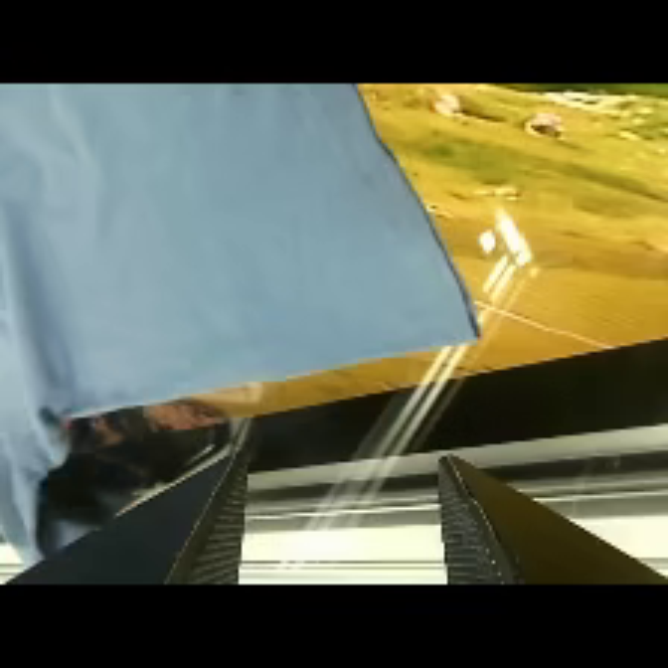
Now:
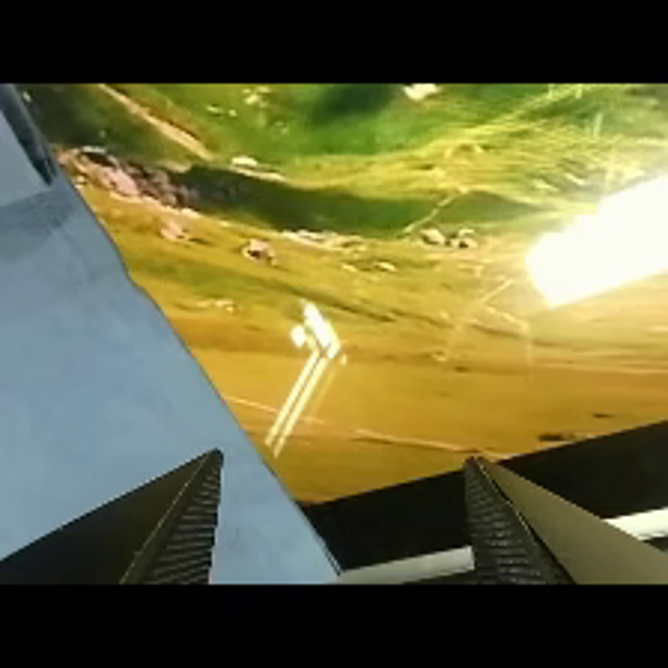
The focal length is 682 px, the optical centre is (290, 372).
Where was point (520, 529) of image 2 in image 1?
on the gripper
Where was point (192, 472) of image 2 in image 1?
on the gripper
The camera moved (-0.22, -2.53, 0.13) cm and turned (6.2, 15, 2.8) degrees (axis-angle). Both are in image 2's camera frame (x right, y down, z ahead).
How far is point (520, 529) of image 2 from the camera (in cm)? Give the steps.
Match in image 1: it moves with the camera, so can't triangulate
Estimated depth ≈ 13.3 cm
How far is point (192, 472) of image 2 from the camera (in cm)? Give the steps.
Match in image 1: it moves with the camera, so can't triangulate
Estimated depth ≈ 14.9 cm
